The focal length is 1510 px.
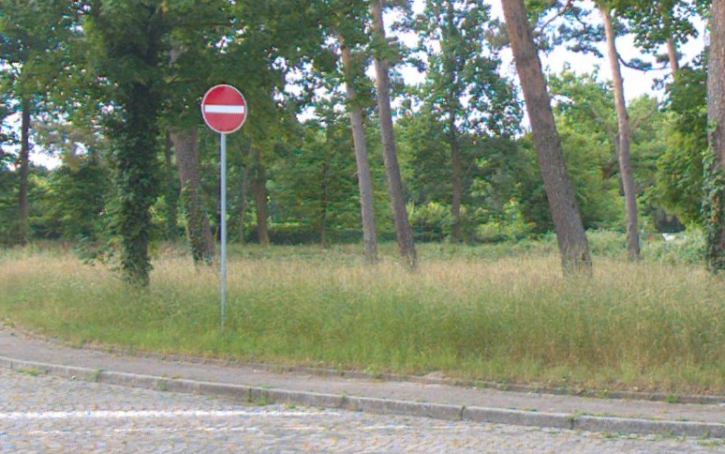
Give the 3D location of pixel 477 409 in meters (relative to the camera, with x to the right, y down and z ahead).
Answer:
(1.10, 1.66, 14.42)

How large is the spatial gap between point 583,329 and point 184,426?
4.83 m

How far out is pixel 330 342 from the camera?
17.9 metres

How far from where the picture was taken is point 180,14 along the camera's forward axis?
24222 millimetres

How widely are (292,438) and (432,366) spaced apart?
4.37 meters

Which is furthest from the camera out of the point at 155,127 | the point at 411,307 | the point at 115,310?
the point at 155,127

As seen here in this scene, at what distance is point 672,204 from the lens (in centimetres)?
2859

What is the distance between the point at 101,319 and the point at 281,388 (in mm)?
7044

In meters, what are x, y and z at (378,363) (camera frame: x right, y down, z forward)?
(0.19, 1.46, 16.95)

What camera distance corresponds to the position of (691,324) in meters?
15.7

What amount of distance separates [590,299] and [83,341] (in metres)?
8.05

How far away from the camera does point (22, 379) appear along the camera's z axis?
1797 centimetres

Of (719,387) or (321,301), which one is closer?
(719,387)

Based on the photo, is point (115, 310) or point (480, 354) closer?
point (480, 354)

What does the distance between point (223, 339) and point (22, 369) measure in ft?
8.25

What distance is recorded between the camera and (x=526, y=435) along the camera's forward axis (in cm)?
1295

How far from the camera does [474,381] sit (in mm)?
16011

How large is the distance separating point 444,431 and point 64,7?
37.5 feet

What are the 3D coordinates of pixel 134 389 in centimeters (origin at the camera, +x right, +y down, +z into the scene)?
(-251, 171, 1699)

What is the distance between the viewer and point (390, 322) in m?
17.4

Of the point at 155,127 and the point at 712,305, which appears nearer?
the point at 712,305

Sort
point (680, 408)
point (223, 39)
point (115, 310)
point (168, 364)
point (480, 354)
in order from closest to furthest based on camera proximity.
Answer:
point (680, 408)
point (480, 354)
point (168, 364)
point (115, 310)
point (223, 39)

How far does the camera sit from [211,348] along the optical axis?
750 inches
